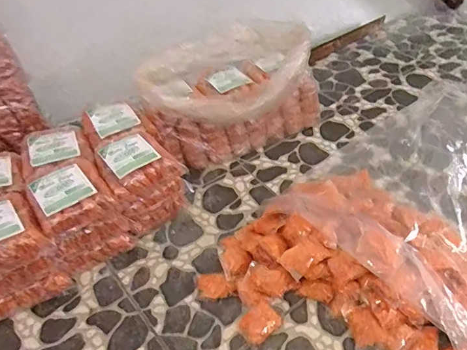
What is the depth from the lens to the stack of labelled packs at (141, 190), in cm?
90.4
